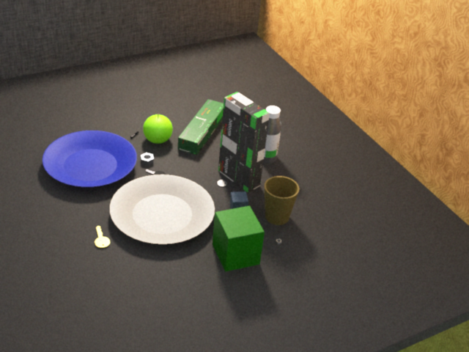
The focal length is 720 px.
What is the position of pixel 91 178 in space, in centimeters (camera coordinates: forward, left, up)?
(151.9, 30.0, -0.5)

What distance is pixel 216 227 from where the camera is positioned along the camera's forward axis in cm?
135.2

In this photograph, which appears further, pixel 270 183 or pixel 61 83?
pixel 61 83

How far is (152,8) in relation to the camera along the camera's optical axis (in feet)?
6.19

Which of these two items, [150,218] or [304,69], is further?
[304,69]

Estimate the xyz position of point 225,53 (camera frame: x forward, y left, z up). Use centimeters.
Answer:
(198.4, 2.5, 33.4)

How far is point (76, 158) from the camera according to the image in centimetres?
156.9

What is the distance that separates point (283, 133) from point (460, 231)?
467mm

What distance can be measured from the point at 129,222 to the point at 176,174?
0.617 ft

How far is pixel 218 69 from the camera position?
6.289ft

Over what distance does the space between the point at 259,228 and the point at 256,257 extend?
6.5 centimetres

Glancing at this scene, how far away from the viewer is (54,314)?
1.24 meters

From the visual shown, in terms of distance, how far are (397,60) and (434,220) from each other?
36.6cm

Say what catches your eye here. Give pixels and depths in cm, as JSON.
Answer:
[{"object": "bottle", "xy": [272, 135], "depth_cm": 156.9}, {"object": "block", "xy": [238, 199], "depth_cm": 146.0}]

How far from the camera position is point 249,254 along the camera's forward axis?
1.34 meters

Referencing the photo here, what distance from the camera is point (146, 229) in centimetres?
141.3

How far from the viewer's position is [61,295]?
1.27 meters

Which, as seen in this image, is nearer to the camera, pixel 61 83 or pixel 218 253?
pixel 218 253
